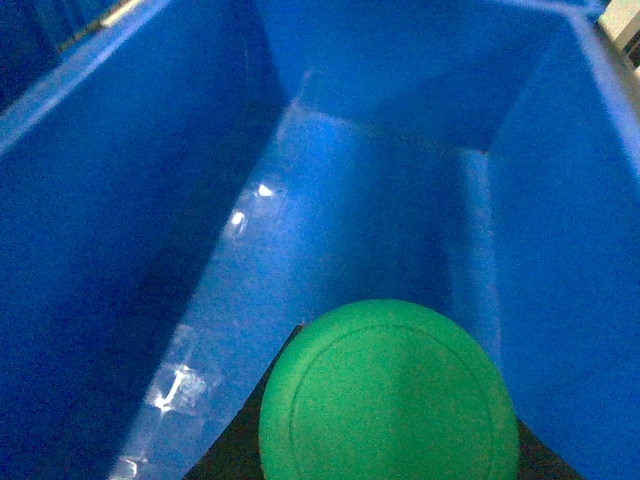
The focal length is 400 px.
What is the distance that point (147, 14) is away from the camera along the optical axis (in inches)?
10.78

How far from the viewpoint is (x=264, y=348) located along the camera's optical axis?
1.041ft

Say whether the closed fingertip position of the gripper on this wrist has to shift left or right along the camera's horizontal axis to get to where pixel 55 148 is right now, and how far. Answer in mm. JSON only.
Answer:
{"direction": "left", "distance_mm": 155}

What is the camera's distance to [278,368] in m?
0.07

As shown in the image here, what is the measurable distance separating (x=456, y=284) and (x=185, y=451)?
0.877ft

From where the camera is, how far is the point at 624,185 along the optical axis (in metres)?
0.24

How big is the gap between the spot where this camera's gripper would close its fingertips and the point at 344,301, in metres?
0.26

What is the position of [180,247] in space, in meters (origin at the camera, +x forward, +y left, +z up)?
(0.365, 0.133, 0.000)

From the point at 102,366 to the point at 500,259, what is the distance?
0.35m

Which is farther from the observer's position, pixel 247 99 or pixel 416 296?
pixel 247 99

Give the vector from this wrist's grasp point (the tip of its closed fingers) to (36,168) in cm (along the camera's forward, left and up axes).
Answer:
(10.3, 15.8, 6.4)

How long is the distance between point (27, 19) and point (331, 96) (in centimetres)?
36.4

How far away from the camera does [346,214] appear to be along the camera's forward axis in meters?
0.42

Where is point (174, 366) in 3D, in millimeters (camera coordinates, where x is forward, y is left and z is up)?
(298, 114, -89)

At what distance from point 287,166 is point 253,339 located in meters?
0.21

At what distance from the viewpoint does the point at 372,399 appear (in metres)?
0.07

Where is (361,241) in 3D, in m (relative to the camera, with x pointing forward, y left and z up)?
(0.401, -0.035, 0.006)

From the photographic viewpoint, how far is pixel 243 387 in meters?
0.30

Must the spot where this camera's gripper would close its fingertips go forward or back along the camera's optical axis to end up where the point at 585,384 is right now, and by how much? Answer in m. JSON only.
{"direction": "forward", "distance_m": 0.127}

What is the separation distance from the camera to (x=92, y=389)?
0.28m

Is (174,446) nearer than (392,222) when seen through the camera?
Yes

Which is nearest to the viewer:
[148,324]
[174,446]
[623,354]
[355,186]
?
[623,354]

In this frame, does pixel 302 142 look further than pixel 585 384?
Yes

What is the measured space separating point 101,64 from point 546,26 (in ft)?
1.29

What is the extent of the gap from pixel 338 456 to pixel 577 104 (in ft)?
1.17

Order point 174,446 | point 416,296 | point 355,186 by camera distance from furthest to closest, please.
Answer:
point 355,186
point 416,296
point 174,446

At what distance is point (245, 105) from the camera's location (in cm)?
48.5
